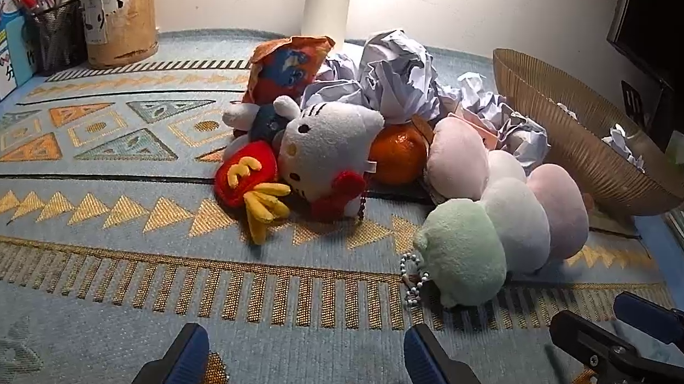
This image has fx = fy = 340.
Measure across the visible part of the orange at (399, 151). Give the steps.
True span ≈ 3.6 cm
Opposite edges: (396, 124), (403, 185)
Apparent span = √((403 − 396)² + (185 − 124)²) = 61 px
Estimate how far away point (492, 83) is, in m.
0.360
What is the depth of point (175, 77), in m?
0.295
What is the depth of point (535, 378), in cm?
12.5
